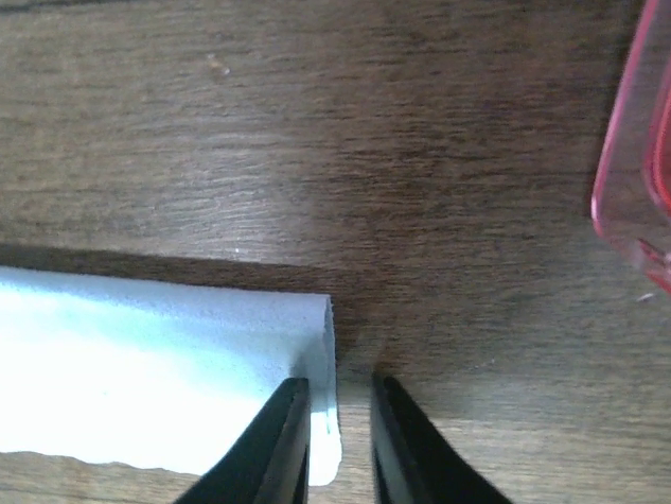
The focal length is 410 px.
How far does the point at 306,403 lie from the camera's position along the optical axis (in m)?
0.09

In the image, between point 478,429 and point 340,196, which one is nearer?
point 340,196

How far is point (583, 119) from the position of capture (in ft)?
0.21

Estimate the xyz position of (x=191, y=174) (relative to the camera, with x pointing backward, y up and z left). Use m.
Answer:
(-0.078, 0.015, 0.027)

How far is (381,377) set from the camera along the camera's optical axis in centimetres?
9.2

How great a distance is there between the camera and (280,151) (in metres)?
0.07

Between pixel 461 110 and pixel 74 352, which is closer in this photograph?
pixel 461 110

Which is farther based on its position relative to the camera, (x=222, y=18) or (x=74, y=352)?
(x=74, y=352)

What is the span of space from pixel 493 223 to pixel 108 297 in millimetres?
81

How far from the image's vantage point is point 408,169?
0.07 metres

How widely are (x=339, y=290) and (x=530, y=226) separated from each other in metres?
0.04

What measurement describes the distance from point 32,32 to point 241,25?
0.04 m

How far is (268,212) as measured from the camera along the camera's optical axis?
0.260 ft

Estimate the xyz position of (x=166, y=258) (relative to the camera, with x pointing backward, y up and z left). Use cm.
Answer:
(-8.7, -0.1, 3.6)

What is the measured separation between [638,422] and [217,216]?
100mm

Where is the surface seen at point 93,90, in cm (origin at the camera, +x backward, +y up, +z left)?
(-7.3, 2.9, 4.3)

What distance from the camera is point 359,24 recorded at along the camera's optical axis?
63 mm

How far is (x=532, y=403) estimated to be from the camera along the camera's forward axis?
0.299ft

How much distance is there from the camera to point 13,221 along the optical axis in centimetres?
8.9

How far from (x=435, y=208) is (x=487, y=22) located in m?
0.03

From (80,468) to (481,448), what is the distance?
0.12 m
